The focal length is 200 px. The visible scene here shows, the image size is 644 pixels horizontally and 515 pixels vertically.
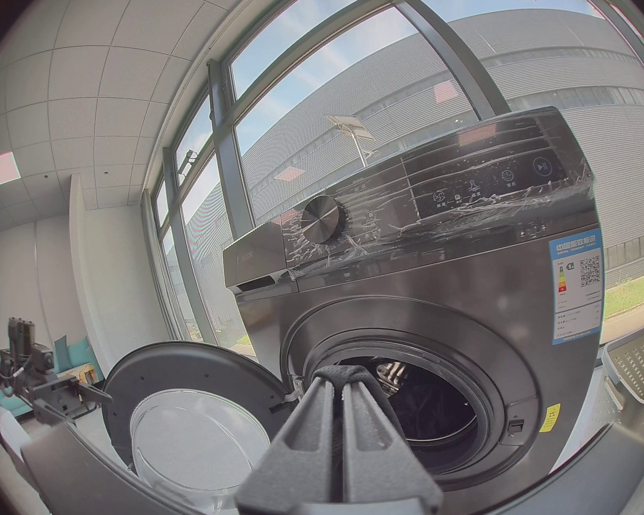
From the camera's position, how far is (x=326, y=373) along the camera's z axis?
78 mm

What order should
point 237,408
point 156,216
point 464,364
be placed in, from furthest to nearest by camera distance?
1. point 156,216
2. point 237,408
3. point 464,364

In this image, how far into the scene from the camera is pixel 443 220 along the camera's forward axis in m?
0.17

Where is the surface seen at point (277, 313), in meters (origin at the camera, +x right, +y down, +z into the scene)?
(-0.079, 0.098, 0.338)

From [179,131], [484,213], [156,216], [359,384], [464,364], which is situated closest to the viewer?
[359,384]

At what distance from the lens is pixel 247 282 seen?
36.5 cm

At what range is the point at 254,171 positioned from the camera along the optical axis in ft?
4.48

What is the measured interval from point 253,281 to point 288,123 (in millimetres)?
1203

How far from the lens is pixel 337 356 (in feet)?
0.92

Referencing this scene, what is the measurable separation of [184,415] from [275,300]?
28.3cm

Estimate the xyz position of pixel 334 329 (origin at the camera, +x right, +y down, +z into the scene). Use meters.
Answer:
(0.018, 0.107, 0.282)

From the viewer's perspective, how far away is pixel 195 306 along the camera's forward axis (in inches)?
88.18

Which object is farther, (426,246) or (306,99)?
(306,99)

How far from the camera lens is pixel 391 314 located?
0.23 meters

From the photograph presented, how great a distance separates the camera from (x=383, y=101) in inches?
30.63

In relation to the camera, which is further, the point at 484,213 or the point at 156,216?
the point at 156,216

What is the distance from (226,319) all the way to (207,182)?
143.3 cm

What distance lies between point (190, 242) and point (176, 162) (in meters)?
1.17

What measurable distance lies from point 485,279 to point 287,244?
0.831 feet

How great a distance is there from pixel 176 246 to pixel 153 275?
5.369 ft

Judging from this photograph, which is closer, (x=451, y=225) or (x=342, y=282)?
(x=451, y=225)

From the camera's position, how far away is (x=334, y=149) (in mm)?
968

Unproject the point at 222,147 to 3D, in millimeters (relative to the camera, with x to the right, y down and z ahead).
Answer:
(-777, -859, 1350)
